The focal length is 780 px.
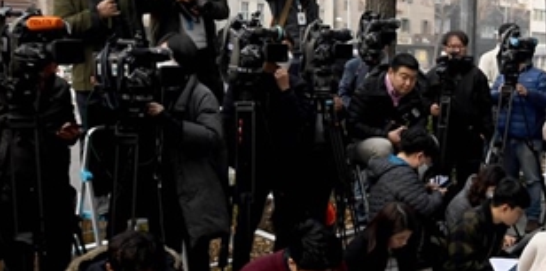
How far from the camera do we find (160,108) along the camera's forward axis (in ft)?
13.1

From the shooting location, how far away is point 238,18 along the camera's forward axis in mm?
4818

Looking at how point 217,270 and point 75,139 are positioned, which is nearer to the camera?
point 75,139

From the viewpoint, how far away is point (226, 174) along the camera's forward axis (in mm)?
4409

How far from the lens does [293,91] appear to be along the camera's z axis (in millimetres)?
4744

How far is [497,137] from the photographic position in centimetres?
664

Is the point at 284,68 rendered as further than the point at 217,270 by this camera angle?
No

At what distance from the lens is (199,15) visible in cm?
533

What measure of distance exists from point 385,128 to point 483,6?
44076 mm

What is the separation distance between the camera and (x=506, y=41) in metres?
6.33

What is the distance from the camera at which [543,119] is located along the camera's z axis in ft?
21.8

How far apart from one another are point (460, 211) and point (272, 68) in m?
1.45

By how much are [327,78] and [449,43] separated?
5.81ft

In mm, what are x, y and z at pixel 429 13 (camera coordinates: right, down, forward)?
(10330, -8064, 51189)

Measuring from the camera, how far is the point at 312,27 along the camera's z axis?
18.1 feet

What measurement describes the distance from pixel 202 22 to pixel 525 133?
9.63 feet

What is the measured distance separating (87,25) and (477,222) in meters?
2.61

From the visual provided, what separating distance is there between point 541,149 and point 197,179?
3846mm

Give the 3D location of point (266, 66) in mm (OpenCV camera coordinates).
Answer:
(-27, -392, 4546)

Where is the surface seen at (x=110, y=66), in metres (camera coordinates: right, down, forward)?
(-0.76, -0.32, 3.90)
